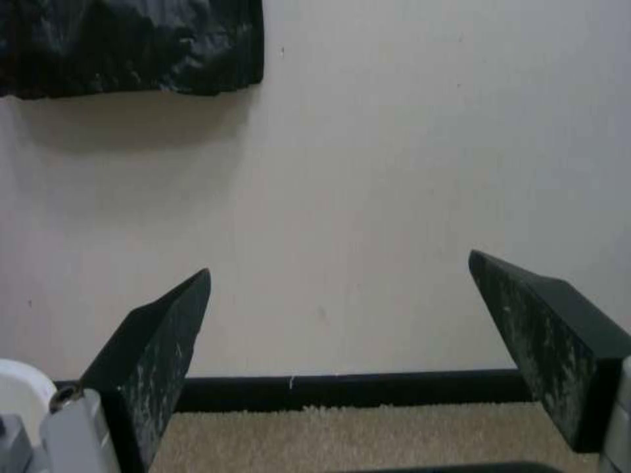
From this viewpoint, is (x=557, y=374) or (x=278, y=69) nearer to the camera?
(x=557, y=374)

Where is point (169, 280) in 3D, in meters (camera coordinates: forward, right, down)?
(0.495, -0.227, 0.048)

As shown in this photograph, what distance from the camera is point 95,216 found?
45.4 centimetres

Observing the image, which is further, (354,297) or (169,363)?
(354,297)

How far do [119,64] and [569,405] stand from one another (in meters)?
0.413

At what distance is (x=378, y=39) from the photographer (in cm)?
40.8

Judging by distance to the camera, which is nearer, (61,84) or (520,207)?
(61,84)

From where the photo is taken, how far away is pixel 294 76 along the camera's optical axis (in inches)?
16.35

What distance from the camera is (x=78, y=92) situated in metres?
0.342

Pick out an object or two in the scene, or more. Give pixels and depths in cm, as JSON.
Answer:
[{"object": "bin", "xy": [20, 387], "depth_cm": 25.3}]

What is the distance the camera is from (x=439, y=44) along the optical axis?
0.415 metres

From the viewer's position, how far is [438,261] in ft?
1.712

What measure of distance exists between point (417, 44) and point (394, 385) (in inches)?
17.89

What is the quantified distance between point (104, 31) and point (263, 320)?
361 mm

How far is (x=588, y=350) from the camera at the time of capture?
0.071 m

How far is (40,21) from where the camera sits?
32.2 cm

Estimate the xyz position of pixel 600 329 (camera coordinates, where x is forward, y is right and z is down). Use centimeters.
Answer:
(7.6, 6.9, 1.6)

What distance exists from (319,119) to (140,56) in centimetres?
21.7
